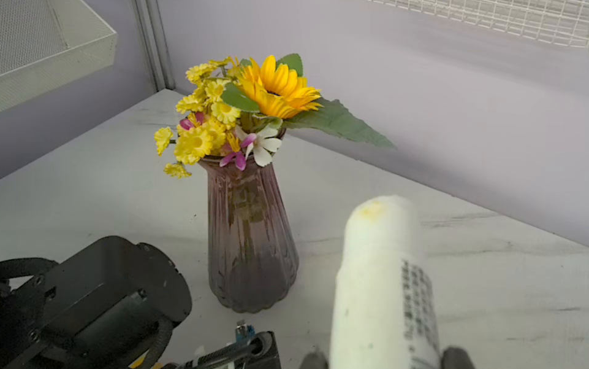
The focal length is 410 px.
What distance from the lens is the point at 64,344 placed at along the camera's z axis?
0.268 metres

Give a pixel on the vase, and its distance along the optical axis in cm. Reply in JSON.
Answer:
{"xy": [252, 244], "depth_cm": 46.3}

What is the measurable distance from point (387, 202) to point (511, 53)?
1.557 ft

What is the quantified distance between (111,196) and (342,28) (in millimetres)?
414

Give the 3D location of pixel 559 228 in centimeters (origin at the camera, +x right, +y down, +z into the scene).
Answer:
(39.9, 6.4, 56.2)

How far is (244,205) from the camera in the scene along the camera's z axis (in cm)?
43.9

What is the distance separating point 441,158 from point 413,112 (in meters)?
0.084

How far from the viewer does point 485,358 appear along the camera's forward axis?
1.449ft

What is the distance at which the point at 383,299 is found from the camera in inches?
3.54

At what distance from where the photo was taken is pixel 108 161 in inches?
29.40

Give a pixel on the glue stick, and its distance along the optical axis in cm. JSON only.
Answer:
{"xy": [383, 321], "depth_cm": 8.7}

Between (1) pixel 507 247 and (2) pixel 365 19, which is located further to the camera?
(2) pixel 365 19

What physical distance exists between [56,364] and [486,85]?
20.13 inches

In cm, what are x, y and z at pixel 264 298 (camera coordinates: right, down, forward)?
(-2.7, 11.8, 50.1)

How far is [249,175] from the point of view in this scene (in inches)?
16.16

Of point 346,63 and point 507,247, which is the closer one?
point 507,247

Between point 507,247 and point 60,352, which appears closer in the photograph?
point 60,352

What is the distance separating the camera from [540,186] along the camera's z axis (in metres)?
0.547

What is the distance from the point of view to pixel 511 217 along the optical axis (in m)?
0.604
